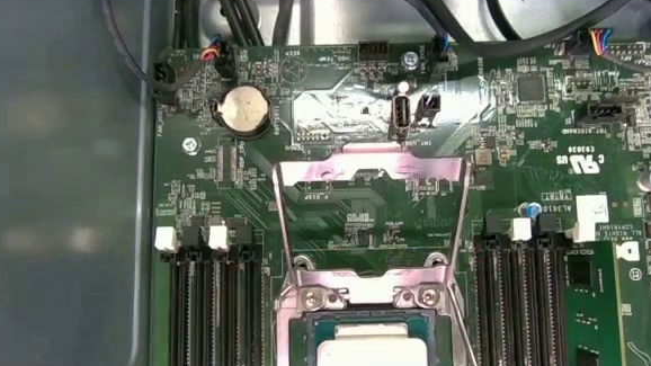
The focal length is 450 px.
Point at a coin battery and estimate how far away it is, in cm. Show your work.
Pixel: (241, 108)
Endpoints: (221, 127), (265, 97)
Size in pixels = √((265 - 221)² + (127 - 97)²) = 53 px
Physical size ≈ 2.2 cm
Distance = focal length · physical size / size in pixels = 450 · 2.2 / 53 = 18.7 cm
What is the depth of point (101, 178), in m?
0.16
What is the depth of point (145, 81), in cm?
17.1
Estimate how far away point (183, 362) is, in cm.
17.8
